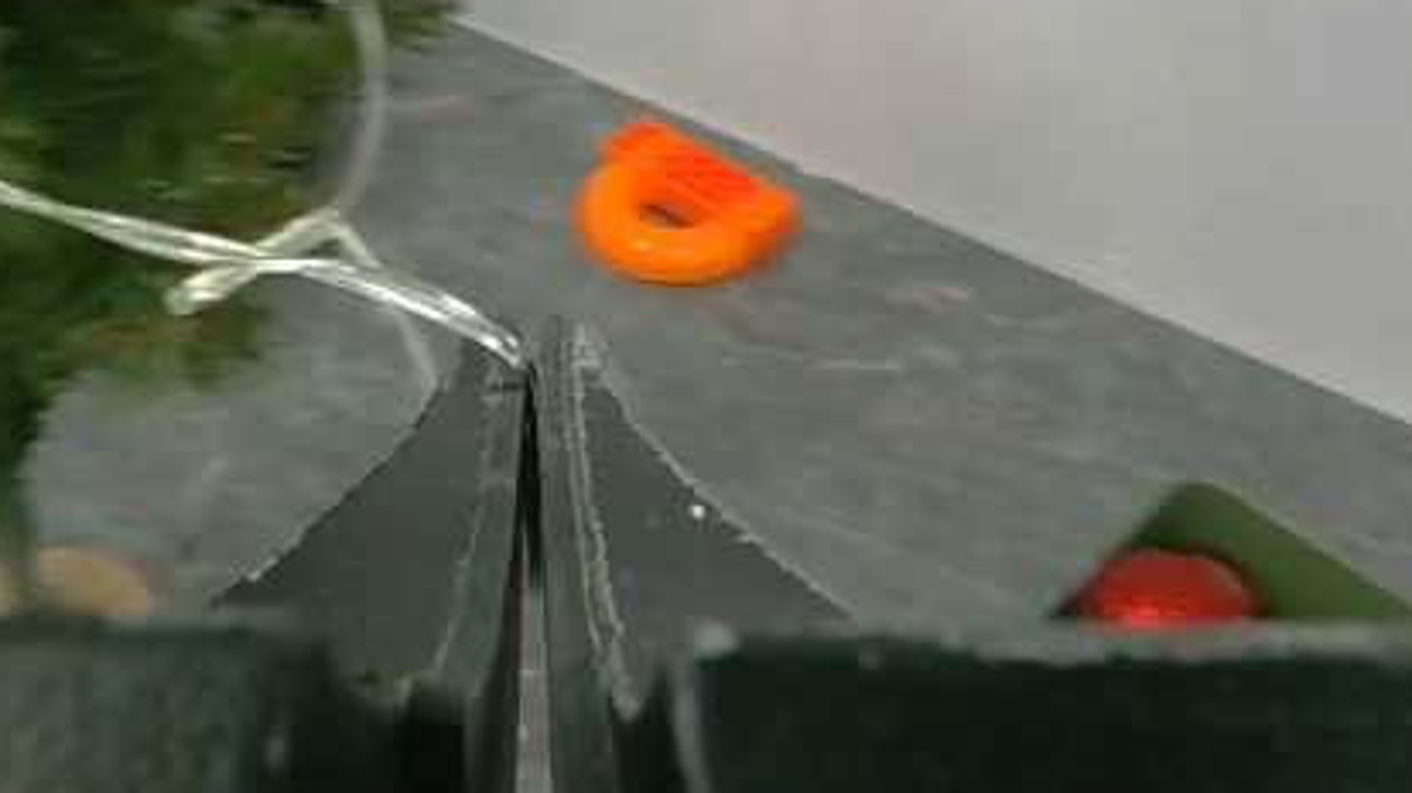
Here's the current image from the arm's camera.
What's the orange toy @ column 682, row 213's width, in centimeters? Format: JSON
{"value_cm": 9.1}

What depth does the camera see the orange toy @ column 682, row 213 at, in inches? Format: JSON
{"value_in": 27.5}

